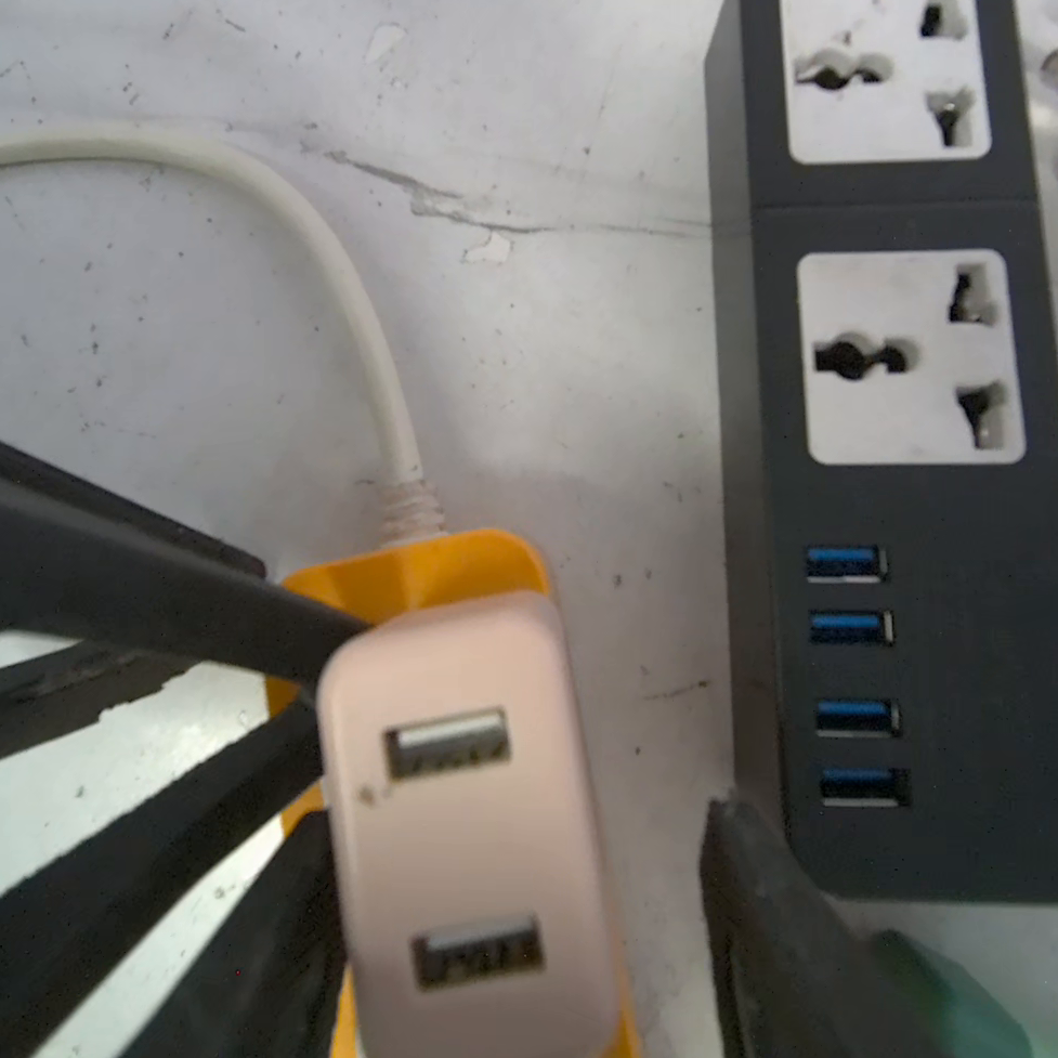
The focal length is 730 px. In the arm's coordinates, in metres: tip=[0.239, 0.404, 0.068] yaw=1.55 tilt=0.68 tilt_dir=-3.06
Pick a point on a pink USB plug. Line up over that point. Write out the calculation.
Pink USB plug: pixel (467, 844)
Where the gripper would land: (508, 842)
Error right in the picture ≈ -0.002 m
Error up in the picture ≈ 0.007 m
Picture right, in the arm's axes = (cos(yaw), sin(yaw)) = (cos(1.55), sin(1.55)) = (0.021, 1.000)
Picture up, in the arm's axes = (-sin(yaw), cos(yaw)) = (-1.000, 0.021)
Move = error right * picture right + error up * picture up = -0.002 * (0.021, 1.000) + 0.007 * (-1.000, 0.021) = (-0.007, -0.002) m
Goal = tip + move = (0.239, 0.404) + (-0.007, -0.002) = (0.232, 0.402) m
Distance to move = sqrt((-0.007)^2 + (-0.002)^2) = 0.007 m
Lined up already (within 0.02 m)? 0.007 < 0.02, so yes
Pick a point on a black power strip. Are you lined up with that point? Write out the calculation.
Black power strip: pixel (908, 495)
Where the gripper would land: (508, 842)
Error right in the picture ≈ 0.062 m
Error up in the picture ≈ 0.043 m
Picture right, in the arm's axes = (cos(yaw), sin(yaw)) = (cos(1.55), sin(1.55)) = (0.021, 1.000)
Picture up, in the arm's axes = (-sin(yaw), cos(yaw)) = (-1.000, 0.021)
Move = error right * picture right + error up * picture up = 0.062 * (0.021, 1.000) + 0.043 * (-1.000, 0.021) = (-0.042, 0.063) m
Goal = tip + move = (0.239, 0.404) + (-0.042, 0.063) = (0.197, 0.467) m
Distance to move = sqrt((-0.042)^2 + 0.063^2) = 0.076 m
Lined up (within 0.02 m)? 0.076 >= 0.02, so no
